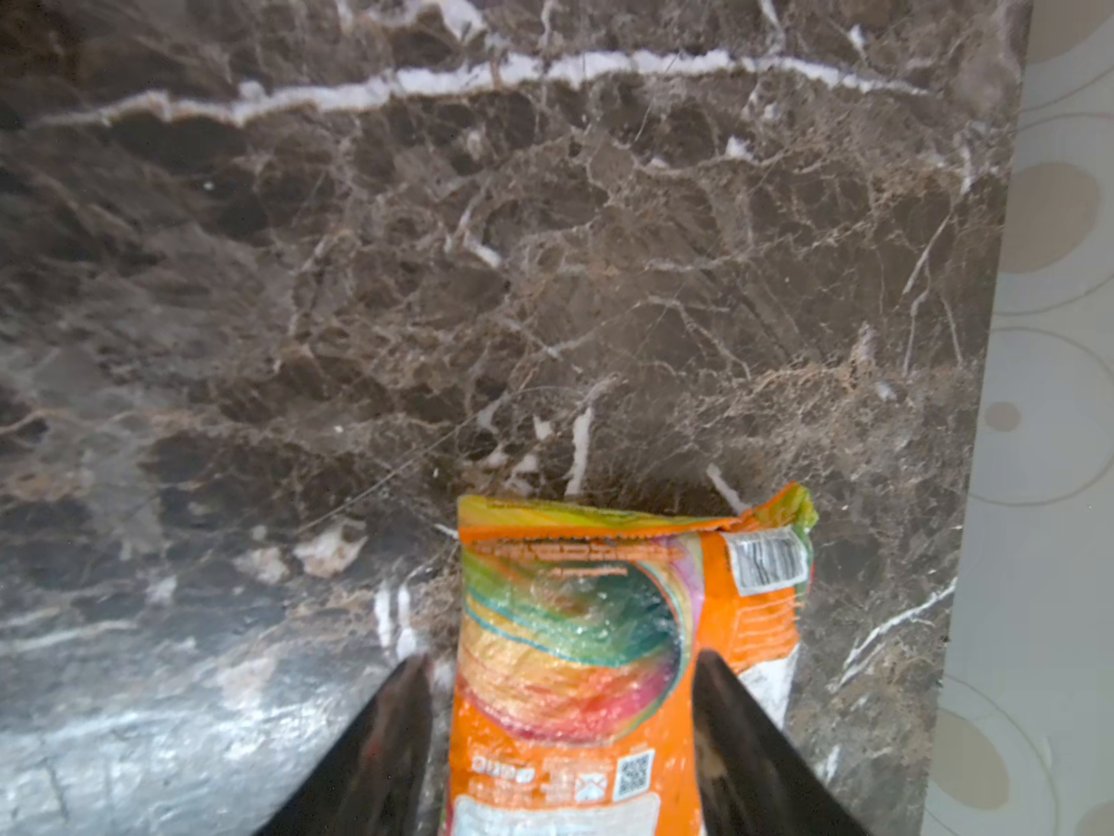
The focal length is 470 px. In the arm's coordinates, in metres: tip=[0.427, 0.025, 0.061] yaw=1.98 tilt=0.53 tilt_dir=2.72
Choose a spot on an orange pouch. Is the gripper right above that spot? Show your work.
Orange pouch: pixel (565, 579)
Where the gripper would land: (519, 624)
Offset right in the picture ≈ 0.012 m
Offset up in the picture ≈ 0.010 m
Picture right, in the arm's axes = (cos(yaw), sin(yaw)) = (cos(1.98), sin(1.98)) = (-0.398, 0.917)
Picture up, in the arm's axes = (-sin(yaw), cos(yaw)) = (-0.917, -0.398)
Move = offset right × picture right + offset up × picture up = 0.012 × (-0.398, 0.917) + 0.010 × (-0.917, -0.398) = (-0.014, 0.007) m
Target = tip + move = (0.427, 0.025) + (-0.014, 0.007) = (0.413, 0.032) m
Distance to move = √((-0.014)² + 0.007²) = 0.016 m
Lined up (within 0.02 m)? 0.016 < 0.02, so yes
